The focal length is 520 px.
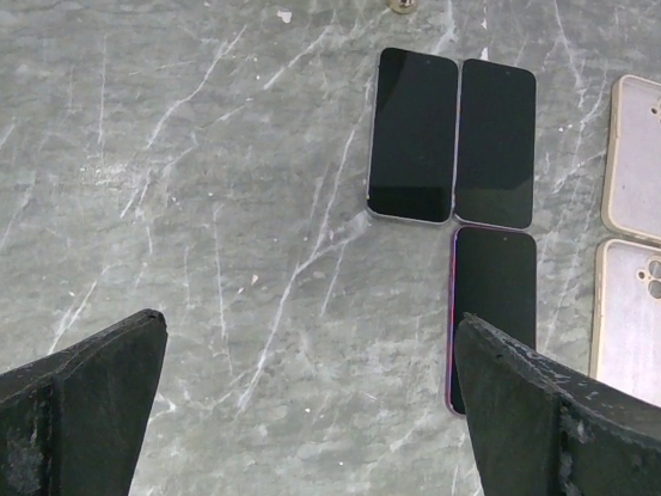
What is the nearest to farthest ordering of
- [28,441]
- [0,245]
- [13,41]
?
[28,441], [0,245], [13,41]

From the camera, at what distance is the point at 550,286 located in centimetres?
42.4

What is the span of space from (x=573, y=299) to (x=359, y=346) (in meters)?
0.19

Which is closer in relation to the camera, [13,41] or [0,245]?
[0,245]

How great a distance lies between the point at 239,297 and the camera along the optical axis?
1.231 ft

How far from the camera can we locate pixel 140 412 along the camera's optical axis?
13.0 centimetres

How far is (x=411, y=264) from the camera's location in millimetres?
405

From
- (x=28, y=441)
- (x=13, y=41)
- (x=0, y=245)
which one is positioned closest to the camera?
(x=28, y=441)

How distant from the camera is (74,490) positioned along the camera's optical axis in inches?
3.76

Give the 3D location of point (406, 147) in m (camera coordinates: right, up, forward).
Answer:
(0.062, 0.081, 0.418)

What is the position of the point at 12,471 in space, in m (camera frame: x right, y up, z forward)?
(-0.049, -0.034, 0.077)

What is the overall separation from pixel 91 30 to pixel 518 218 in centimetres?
36.8

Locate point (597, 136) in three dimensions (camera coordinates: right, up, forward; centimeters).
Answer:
(24.0, 10.0, 46.4)

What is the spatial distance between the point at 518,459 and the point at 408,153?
1.120 ft

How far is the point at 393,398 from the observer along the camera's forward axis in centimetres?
38.0

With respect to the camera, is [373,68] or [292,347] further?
[373,68]

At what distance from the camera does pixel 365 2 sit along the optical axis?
17.67 inches

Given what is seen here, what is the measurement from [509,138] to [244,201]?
22.9 centimetres

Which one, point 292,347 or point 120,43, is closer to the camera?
point 292,347

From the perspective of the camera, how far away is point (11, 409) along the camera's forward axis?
0.256ft

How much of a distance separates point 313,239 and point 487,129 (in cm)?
17.6

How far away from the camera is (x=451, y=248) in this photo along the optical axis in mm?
411

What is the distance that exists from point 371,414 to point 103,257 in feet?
0.73
